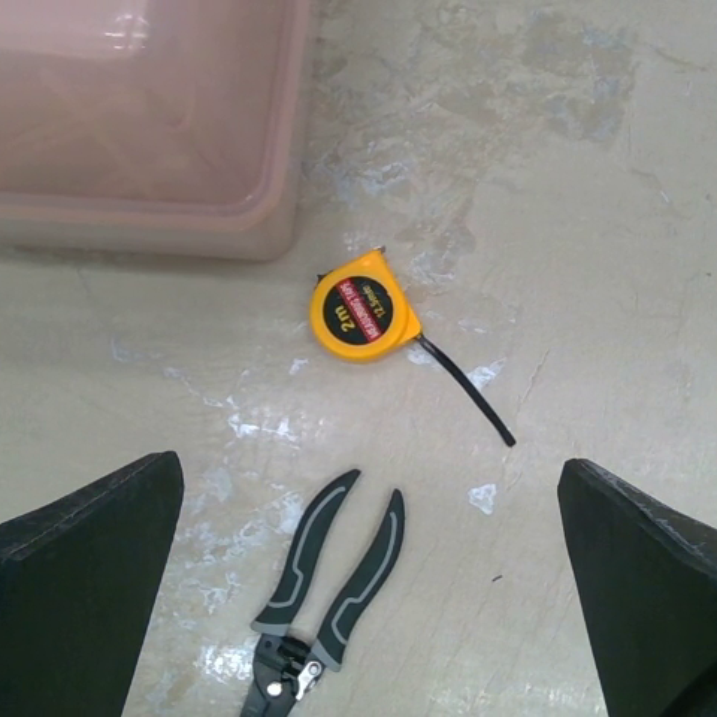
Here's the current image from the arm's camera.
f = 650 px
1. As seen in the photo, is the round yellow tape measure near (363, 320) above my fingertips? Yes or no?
Yes
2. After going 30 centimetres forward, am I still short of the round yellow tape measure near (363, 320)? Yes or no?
No
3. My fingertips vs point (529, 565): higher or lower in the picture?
Higher
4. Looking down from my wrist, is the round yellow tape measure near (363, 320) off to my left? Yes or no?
Yes
